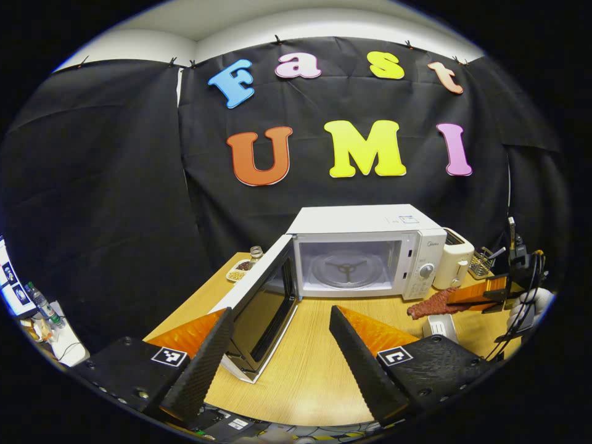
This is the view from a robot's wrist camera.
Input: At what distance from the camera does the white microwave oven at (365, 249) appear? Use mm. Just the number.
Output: 673
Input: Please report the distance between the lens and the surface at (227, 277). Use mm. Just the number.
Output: 654
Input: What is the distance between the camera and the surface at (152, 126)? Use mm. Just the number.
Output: 631
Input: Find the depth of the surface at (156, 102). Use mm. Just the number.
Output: 605
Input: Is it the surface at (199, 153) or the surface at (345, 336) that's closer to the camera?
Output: surface at (345, 336)
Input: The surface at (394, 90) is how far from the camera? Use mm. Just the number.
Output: 643
